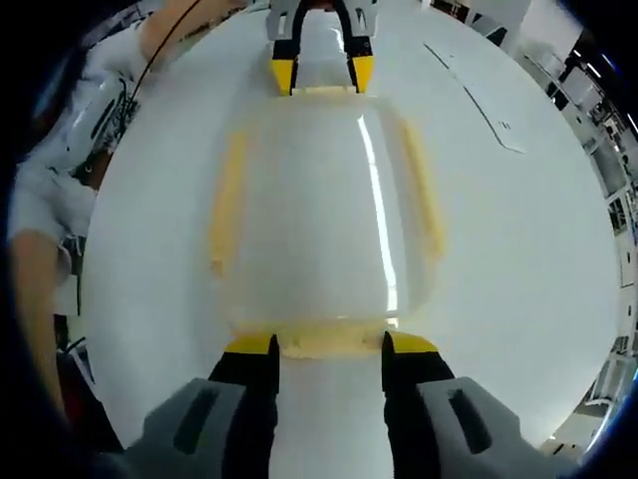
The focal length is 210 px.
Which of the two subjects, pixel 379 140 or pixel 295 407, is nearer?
pixel 295 407

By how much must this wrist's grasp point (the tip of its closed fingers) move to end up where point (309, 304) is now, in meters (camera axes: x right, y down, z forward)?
(-0.024, -0.017, 0.000)

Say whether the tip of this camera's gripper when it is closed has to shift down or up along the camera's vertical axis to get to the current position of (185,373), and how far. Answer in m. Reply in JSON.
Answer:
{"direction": "down", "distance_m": 0.046}

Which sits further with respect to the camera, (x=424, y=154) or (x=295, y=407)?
(x=424, y=154)

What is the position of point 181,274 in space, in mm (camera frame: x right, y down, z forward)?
(-114, 25, 132)

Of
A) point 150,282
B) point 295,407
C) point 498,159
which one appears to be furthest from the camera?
point 498,159

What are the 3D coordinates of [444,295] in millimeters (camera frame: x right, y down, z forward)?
(79, 37, 127)

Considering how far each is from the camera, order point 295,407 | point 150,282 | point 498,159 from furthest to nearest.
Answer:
point 498,159
point 150,282
point 295,407

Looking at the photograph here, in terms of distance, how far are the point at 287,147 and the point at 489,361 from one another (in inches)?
9.59

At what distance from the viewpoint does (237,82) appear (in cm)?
19.6

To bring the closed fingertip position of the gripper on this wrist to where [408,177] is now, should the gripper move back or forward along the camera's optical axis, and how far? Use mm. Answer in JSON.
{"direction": "forward", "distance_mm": 24}

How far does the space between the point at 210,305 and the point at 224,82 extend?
0.918ft

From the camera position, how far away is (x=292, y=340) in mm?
123

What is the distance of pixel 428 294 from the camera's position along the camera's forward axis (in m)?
0.128

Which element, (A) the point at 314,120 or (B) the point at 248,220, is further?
(A) the point at 314,120

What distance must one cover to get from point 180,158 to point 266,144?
0.319 ft

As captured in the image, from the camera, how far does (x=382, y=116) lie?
0.170 meters

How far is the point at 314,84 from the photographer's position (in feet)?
0.611

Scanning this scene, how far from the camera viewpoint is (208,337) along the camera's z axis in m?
0.121

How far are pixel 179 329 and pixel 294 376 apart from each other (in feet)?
0.308

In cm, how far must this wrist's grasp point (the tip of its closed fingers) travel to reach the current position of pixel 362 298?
2.2

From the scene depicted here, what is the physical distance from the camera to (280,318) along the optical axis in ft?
0.411

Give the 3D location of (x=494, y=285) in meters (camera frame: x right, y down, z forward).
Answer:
(0.132, 0.034, 0.128)

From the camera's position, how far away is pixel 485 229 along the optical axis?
0.140m

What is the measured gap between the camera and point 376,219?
0.142 meters

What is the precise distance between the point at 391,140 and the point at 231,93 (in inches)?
7.79

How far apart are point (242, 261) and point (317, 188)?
0.074 m
